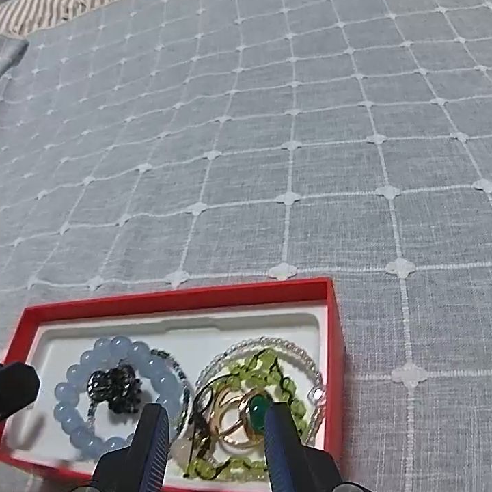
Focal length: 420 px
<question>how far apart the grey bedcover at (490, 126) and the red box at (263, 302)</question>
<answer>10.7 inches.</answer>
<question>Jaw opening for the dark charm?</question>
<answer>1.0 inches.</answer>
